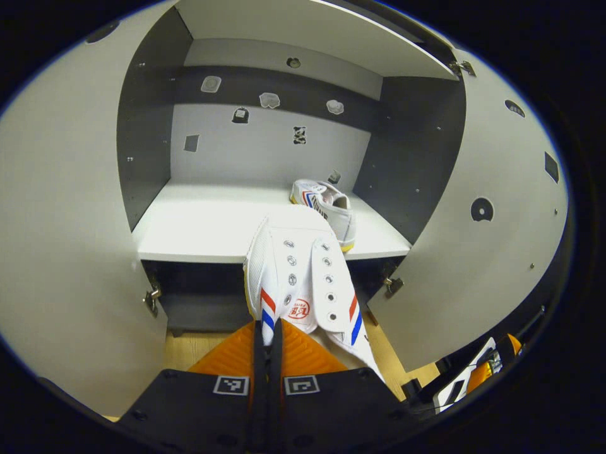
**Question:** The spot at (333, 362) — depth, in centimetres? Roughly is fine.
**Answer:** 8 centimetres

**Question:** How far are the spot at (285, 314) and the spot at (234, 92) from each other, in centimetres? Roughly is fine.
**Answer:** 37 centimetres

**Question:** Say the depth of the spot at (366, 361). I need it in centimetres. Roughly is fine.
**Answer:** 10 centimetres

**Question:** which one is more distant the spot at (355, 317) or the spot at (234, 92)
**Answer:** the spot at (234, 92)

